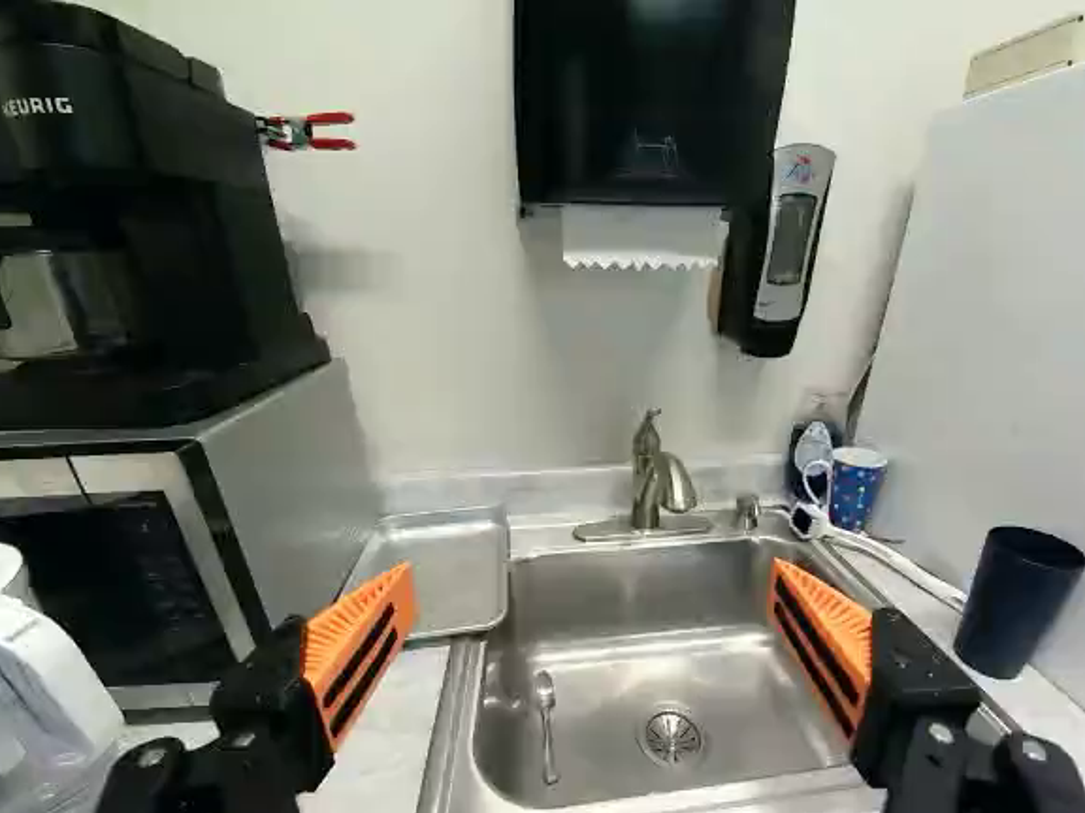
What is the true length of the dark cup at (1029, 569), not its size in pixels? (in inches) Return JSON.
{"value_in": 7.0}
